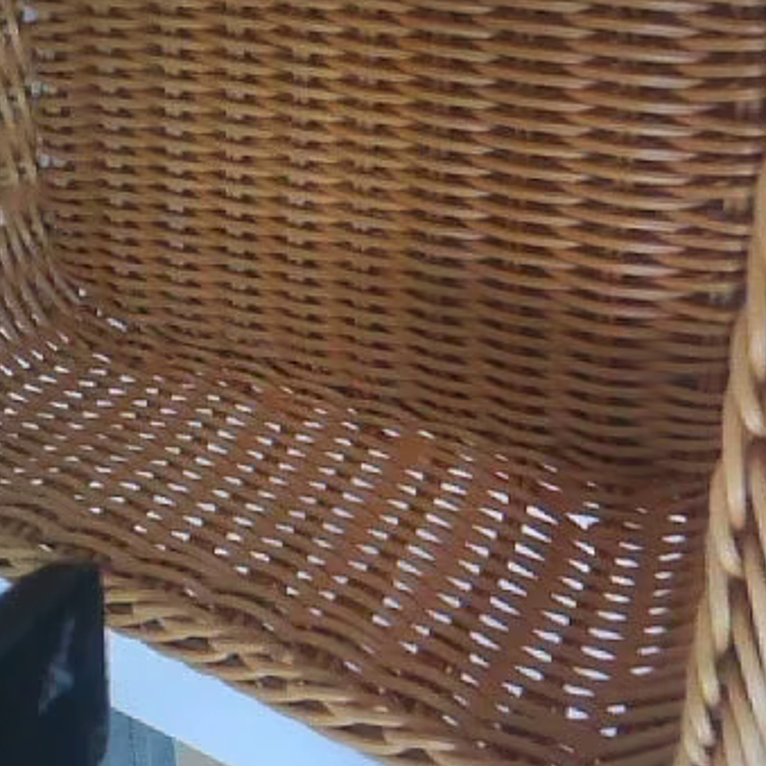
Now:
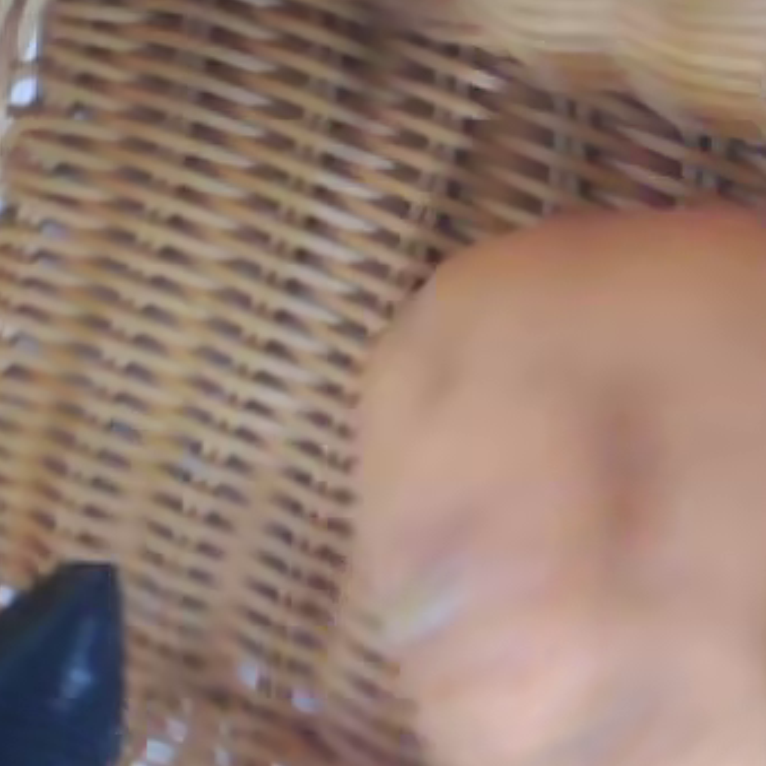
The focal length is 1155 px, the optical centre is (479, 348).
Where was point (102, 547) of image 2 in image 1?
[135, 279]
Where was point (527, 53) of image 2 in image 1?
out of view
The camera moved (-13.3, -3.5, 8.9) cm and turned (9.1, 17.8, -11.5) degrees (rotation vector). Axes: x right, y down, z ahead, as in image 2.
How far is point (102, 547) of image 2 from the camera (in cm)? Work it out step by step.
Match in image 1: (135, 279)
Lens distortion: small
Corrected for the turn = (135, 279) rotated by (-9.1, -17.8, 11.5) degrees = (-302, 349)
Shift in x = -302 - 102 = -404 px
Pixels from centre = -302 - 479 = -781 px
Depth = (focal length * move right - pixels from centre * move ahead) / shift = (1155 * (-13.3) - (-781) * 8.9) / (-404) = (-15361.5 - (-6950.9)) / (-404) = -8410.6 / (-404) = 20.8 cm
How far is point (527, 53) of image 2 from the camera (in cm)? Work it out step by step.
Match in image 1: out of view, so can't triangulate
Depth by eye ≈ 17.2 cm
